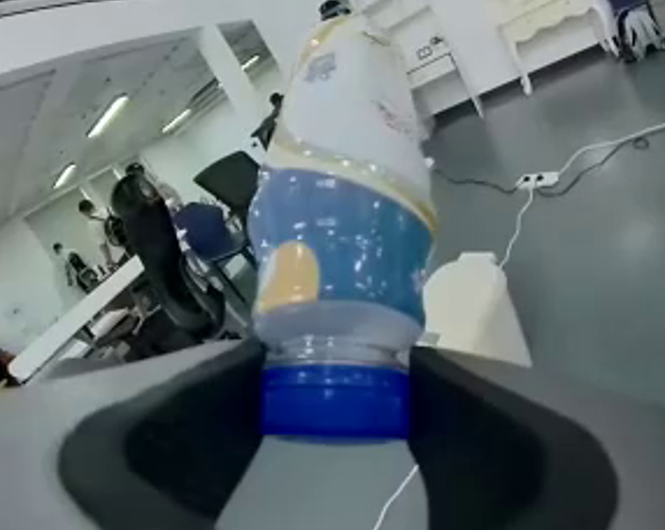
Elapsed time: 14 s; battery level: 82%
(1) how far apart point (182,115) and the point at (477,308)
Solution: 8.49 m
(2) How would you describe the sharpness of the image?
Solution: Somewhat soft and slightly blurry.
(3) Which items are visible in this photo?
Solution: The photo shows a bottle held in a gripper, chairs, a power strip with cables, pale furniture and ceiling lights.
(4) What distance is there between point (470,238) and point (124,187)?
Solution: 1.72 m
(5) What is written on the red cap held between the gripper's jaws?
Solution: The cap held between the jaws is blue rather than red, and no writing is legible on it.
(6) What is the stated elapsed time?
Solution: The stated elapsed time is 14 s.
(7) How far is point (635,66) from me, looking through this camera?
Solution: 2.06 m
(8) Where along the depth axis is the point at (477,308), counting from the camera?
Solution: 0.84 m
